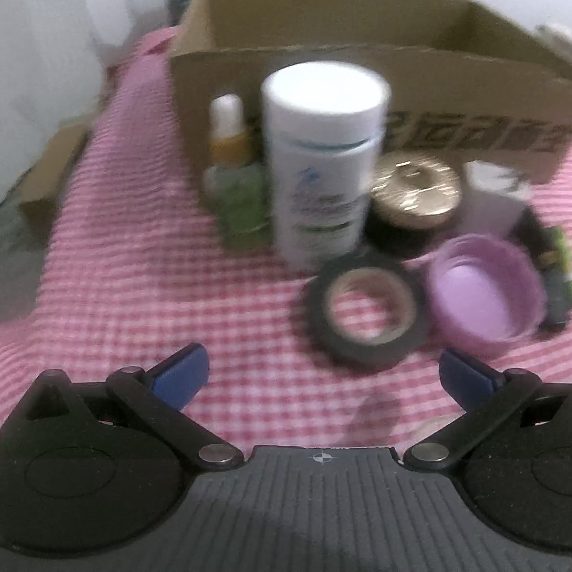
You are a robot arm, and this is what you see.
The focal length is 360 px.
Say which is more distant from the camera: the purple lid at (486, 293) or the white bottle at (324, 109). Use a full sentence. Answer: From the camera's viewpoint, the farther of the purple lid at (486, 293) and the white bottle at (324, 109) is the purple lid.
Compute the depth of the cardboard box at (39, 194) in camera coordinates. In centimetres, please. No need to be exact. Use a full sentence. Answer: Seen from the camera, the cardboard box at (39, 194) lies at a depth of 60 cm.
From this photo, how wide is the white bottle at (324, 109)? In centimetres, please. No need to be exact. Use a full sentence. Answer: The physical width of the white bottle at (324, 109) comes out to 5 cm.
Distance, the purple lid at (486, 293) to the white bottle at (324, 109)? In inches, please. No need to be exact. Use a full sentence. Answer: The distance of the purple lid at (486, 293) from the white bottle at (324, 109) is about 6 in.
